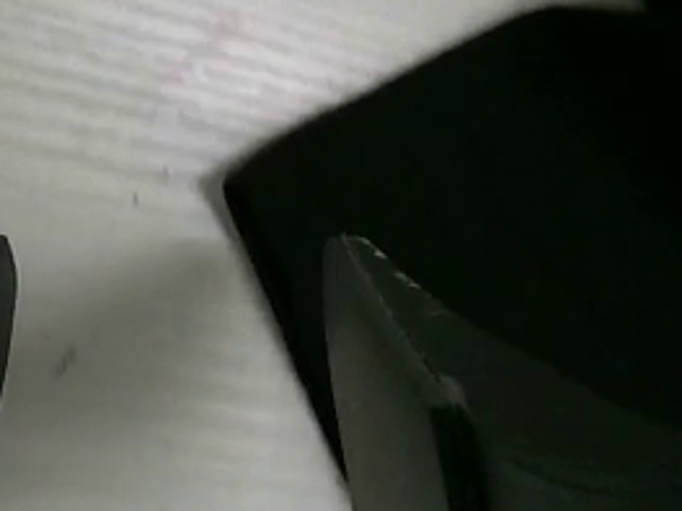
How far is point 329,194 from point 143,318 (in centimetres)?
3.8

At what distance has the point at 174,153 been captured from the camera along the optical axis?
0.163 metres

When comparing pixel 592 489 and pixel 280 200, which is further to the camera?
pixel 280 200

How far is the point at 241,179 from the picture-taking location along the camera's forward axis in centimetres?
16.8

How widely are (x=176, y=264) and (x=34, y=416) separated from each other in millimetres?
33

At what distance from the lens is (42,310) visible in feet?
0.508

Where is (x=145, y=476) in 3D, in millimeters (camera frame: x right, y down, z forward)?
(-32, 36, 166)

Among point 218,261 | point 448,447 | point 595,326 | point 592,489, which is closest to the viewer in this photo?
point 592,489

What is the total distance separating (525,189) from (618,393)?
46mm

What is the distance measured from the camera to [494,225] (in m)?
0.191

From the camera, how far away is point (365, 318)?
120 millimetres

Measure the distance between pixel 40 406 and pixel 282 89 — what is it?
0.217ft

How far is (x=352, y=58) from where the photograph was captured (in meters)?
0.178

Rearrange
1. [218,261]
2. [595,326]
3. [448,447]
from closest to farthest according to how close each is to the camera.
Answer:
[448,447]
[218,261]
[595,326]

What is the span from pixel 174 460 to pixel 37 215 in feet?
0.154

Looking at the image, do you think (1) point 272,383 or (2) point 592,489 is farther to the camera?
(1) point 272,383

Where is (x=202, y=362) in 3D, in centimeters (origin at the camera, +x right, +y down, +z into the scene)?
(-2.3, 1.8, 16.9)

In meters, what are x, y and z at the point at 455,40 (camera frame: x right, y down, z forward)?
(0.021, -0.040, 0.188)

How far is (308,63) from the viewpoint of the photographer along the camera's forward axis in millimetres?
174

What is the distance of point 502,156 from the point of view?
191mm

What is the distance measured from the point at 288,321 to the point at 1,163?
0.056 metres

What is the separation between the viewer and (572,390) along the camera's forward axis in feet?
0.305

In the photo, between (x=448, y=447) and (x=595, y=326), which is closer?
(x=448, y=447)
